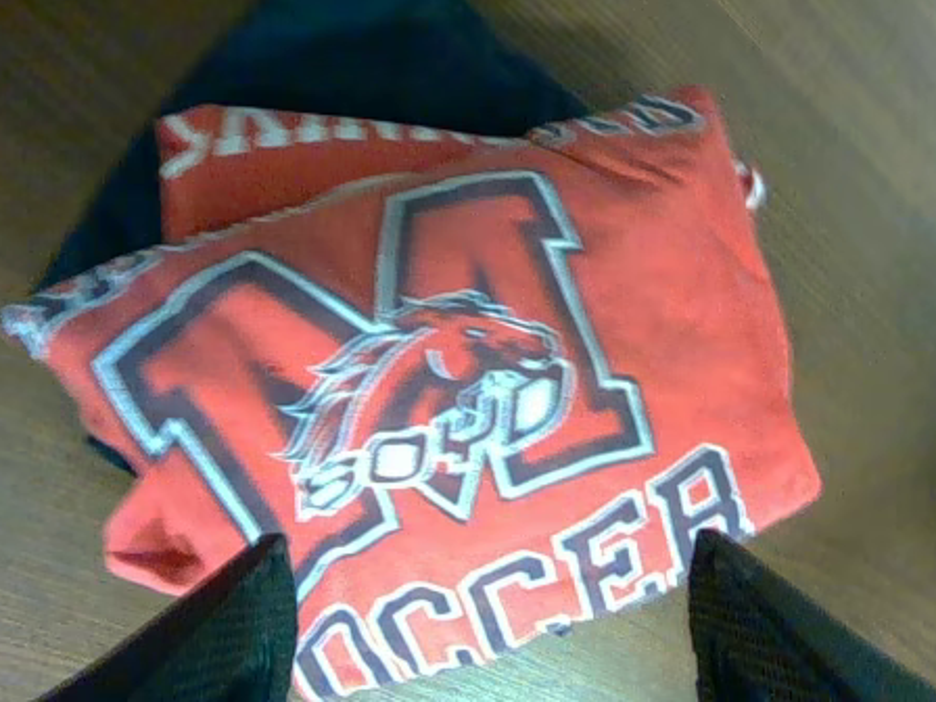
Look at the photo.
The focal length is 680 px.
Which direction, left or right, aligns the end effector with the orange-red T-shirt at (x=437, y=375)?
A) right
B) left
B
Give the along-axis distance from the fingertip plane to the orange-red T-shirt at (x=437, y=375).
A) 5.9 inches
B) 4.2 inches
B
